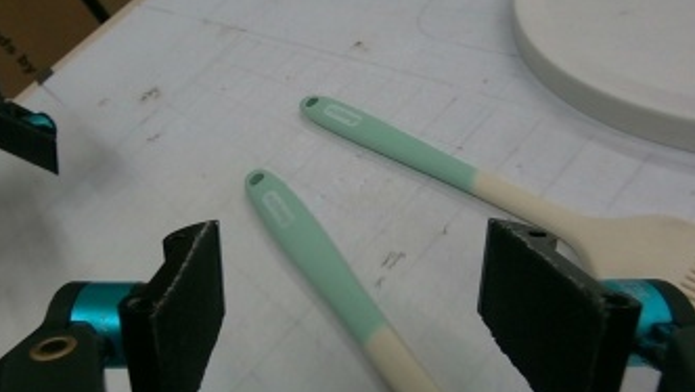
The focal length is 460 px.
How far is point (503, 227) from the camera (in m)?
0.092
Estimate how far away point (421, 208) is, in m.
0.173
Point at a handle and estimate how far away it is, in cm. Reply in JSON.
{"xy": [294, 229], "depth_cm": 19.0}
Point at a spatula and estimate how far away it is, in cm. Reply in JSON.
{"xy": [662, 248], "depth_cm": 12.3}
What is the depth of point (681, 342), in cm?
6.1
